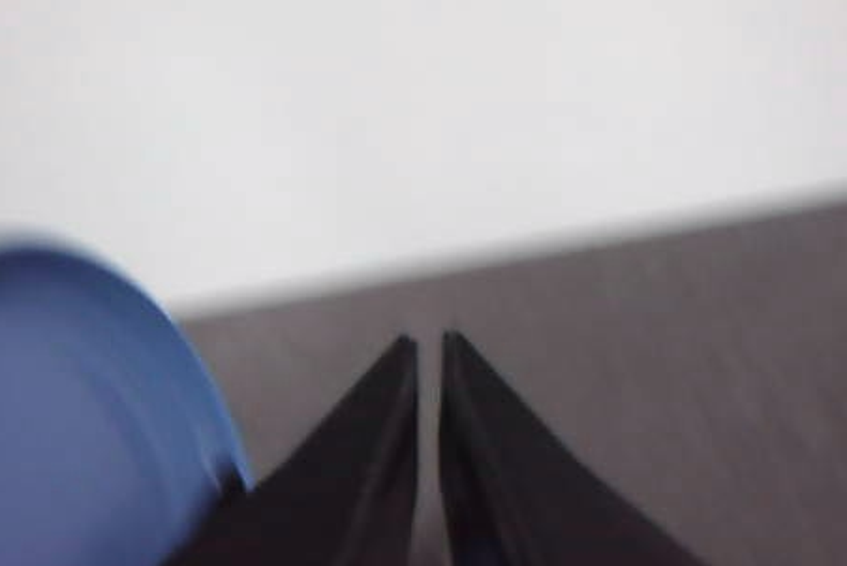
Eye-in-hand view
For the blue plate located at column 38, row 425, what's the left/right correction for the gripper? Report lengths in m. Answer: 0.152 m to the left.
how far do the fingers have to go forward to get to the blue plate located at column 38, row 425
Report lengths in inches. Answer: 6.7 in.
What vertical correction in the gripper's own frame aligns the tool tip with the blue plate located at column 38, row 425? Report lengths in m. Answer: 0.146 m down.
